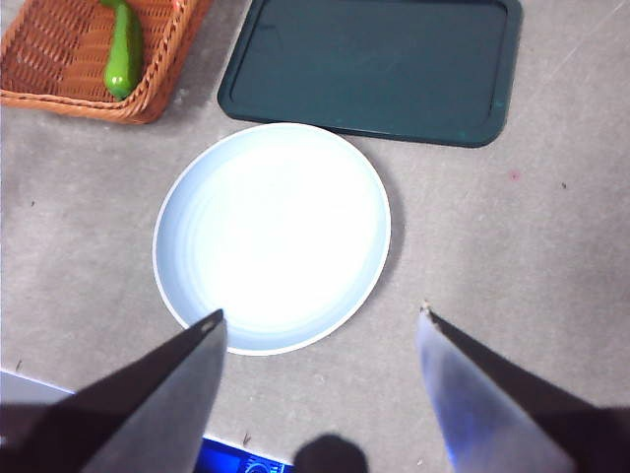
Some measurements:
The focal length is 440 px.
Checking the blue plate @ [274, 236] against the spot at [159, 27], the farther from the camera turns out to be the spot at [159, 27].
The Euclidean distance from the blue plate @ [274, 236] to the dark green tray @ [372, 70] measures 18 cm.
From the lens, the dark green tray @ [372, 70] is about 42 cm away.
Looking at the spot at [79, 438] and the spot at [499, 42], what sits nearer the lens is the spot at [79, 438].
The spot at [326, 91] appears at a camera distance of 42 cm.
The spot at [173, 155] lies at roughly 43 cm from the camera.
